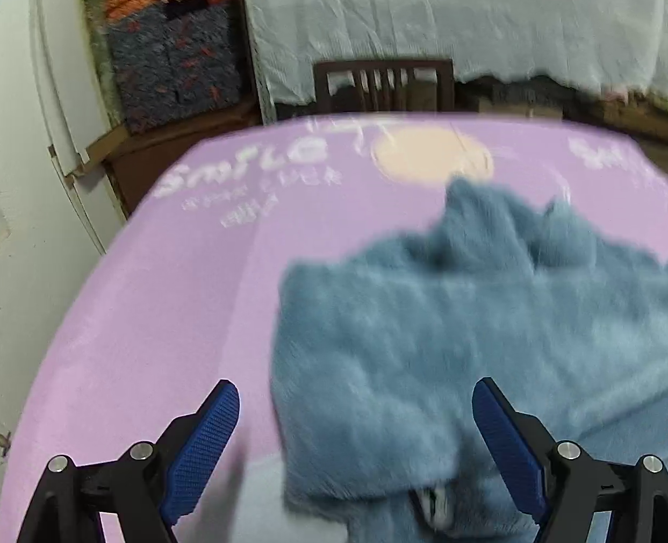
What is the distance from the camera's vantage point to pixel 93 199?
99.5 centimetres

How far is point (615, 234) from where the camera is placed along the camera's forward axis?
0.254 metres

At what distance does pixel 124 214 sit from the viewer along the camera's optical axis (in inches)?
46.34

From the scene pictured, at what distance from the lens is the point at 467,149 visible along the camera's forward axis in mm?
396

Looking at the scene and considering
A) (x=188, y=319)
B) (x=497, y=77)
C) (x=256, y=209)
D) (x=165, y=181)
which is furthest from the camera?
(x=497, y=77)

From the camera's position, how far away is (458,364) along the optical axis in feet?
0.509

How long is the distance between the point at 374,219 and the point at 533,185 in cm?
20.9

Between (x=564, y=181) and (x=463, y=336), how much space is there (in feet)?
1.032

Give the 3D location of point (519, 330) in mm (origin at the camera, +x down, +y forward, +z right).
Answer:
(33, 168, 107)

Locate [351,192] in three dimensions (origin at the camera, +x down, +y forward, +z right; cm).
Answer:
(-8.1, 33.1, 1.7)

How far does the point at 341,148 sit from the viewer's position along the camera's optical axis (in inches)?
16.18

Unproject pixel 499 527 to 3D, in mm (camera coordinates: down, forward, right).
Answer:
(102, 90, 65)

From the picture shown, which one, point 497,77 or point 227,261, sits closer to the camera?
point 227,261

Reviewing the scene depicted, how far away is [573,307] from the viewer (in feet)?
0.560

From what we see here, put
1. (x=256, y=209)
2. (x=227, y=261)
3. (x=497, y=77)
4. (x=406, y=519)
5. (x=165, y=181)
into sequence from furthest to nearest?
(x=497, y=77), (x=165, y=181), (x=256, y=209), (x=227, y=261), (x=406, y=519)

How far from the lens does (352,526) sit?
0.109 metres

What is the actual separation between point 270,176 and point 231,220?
90 millimetres

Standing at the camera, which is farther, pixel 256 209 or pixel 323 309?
pixel 256 209

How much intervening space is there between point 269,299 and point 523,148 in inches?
16.28

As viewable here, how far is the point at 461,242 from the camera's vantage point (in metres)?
0.217

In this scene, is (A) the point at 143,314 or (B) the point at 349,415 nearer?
(B) the point at 349,415

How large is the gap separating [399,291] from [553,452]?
13.9 cm

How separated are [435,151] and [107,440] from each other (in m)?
0.445
